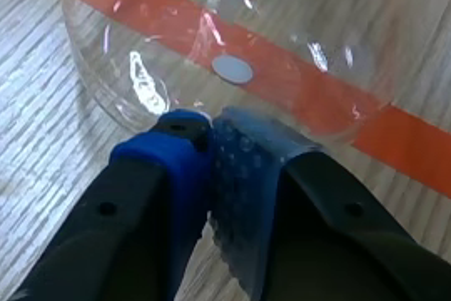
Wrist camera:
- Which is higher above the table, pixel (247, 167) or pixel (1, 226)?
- It's pixel (247, 167).
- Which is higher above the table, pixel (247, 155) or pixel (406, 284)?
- Pixel (406, 284) is higher.
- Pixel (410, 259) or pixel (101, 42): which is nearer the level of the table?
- Pixel (101, 42) is lower.
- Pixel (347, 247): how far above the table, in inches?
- It's 3.0 inches up.
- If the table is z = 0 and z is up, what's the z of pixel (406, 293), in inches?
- It's 3.3 inches up.
